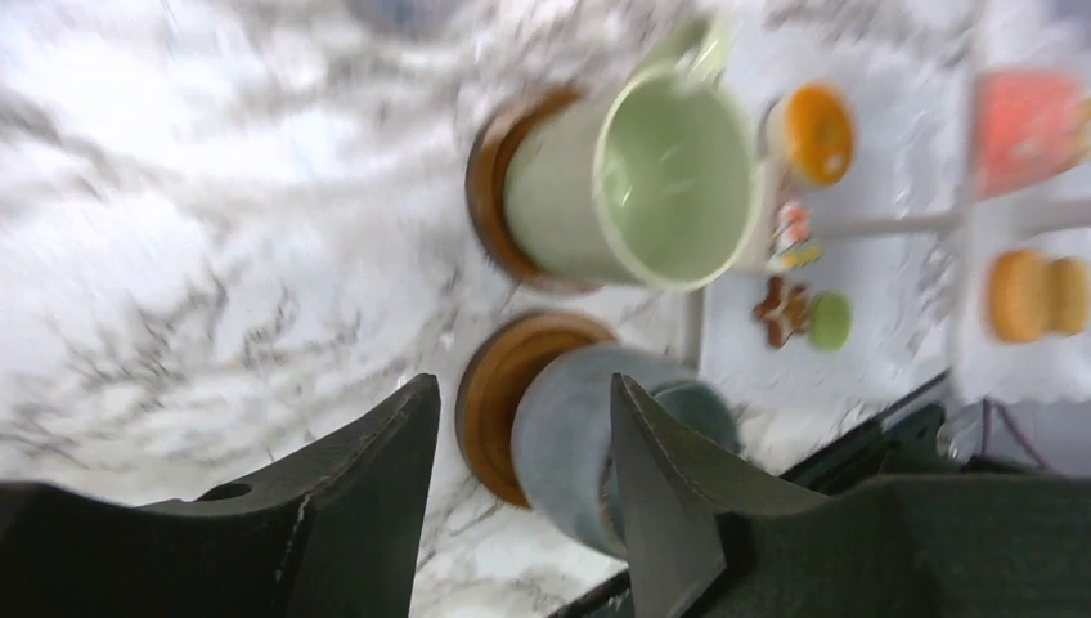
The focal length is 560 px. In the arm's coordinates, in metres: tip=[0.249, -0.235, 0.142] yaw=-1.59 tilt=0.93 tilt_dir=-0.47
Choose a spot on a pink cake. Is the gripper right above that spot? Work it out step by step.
Pink cake: at (1028, 122)
Spot straight below the gripper: (392, 339)
Offset right in the picture ~ 0.211 m
Offset up in the picture ~ 0.091 m
Picture right, in the arm's axes = (cos(yaw), sin(yaw)) = (cos(-1.59), sin(-1.59)) = (-0.019, -1.000)
Picture up, in the arm's axes = (-sin(yaw), cos(yaw)) = (1.000, -0.019)
Move = offset right * picture right + offset up * picture up = 0.211 * (-0.019, -1.000) + 0.091 * (1.000, -0.019) = (0.087, -0.213) m
New position = tip + move = (0.249, -0.235) + (0.087, -0.213) = (0.336, -0.448) m
Distance to move = sqrt(0.087**2 + (-0.213)**2) = 0.230 m
Lined up (within 0.02 m)? 0.230 >= 0.02, so no
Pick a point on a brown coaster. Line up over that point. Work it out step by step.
Brown coaster: at (489, 195)
Spot straight below the gripper: (392, 339)
Offset right in the picture ~ 0.045 m
Offset up in the picture ~ 0.070 m
Picture right, in the arm's axes = (cos(yaw), sin(yaw)) = (cos(-1.59), sin(-1.59)) = (-0.019, -1.000)
Picture up, in the arm's axes = (-sin(yaw), cos(yaw)) = (1.000, -0.019)
Move = offset right * picture right + offset up * picture up = 0.045 * (-0.019, -1.000) + 0.070 * (1.000, -0.019) = (0.069, -0.046) m
New position = tip + move = (0.249, -0.235) + (0.069, -0.046) = (0.318, -0.281) m
Distance to move = sqrt(0.069**2 + (-0.046)**2) = 0.083 m
Lined up to begin with (within 0.02 m)? 0.083 >= 0.02, so no
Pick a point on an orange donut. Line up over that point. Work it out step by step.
Orange donut: at (817, 128)
Spot straight below the gripper: (392, 339)
Offset right in the picture ~ 0.265 m
Offset up in the picture ~ 0.125 m
Picture right, in the arm's axes = (cos(yaw), sin(yaw)) = (cos(-1.59), sin(-1.59)) = (-0.019, -1.000)
Picture up, in the arm's axes = (-sin(yaw), cos(yaw)) = (1.000, -0.019)
Move = offset right * picture right + offset up * picture up = 0.265 * (-0.019, -1.000) + 0.125 * (1.000, -0.019) = (0.120, -0.267) m
New position = tip + move = (0.249, -0.235) + (0.120, -0.267) = (0.369, -0.502) m
Distance to move = sqrt(0.120**2 + (-0.267)**2) = 0.293 m
Lined up to begin with (within 0.02 m)? 0.293 >= 0.02, so no
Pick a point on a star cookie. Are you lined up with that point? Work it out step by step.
Star cookie: at (779, 309)
Spot straight below the gripper: (392, 339)
Offset right in the picture ~ 0.258 m
Offset up in the picture ~ 0.007 m
Picture right, in the arm's axes = (cos(yaw), sin(yaw)) = (cos(-1.59), sin(-1.59)) = (-0.019, -1.000)
Picture up, in the arm's axes = (-sin(yaw), cos(yaw)) = (1.000, -0.019)
Move = offset right * picture right + offset up * picture up = 0.258 * (-0.019, -1.000) + 0.007 * (1.000, -0.019) = (0.002, -0.258) m
New position = tip + move = (0.249, -0.235) + (0.002, -0.258) = (0.251, -0.493) m
Distance to move = sqrt(0.002**2 + (-0.258)**2) = 0.258 m
Lined up (within 0.02 m)? 0.258 >= 0.02, so no
